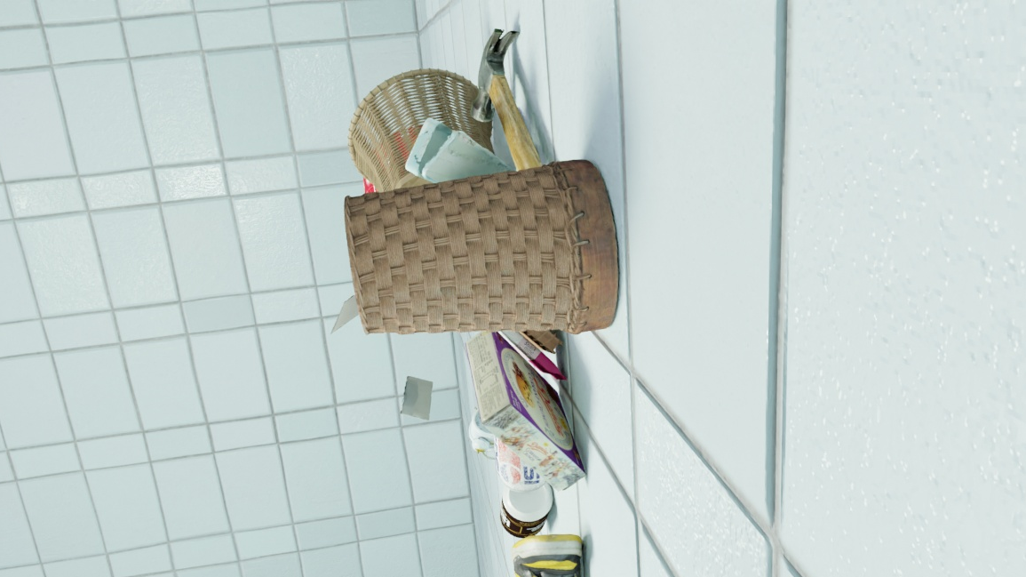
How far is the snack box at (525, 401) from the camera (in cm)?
91.6
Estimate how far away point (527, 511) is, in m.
1.167
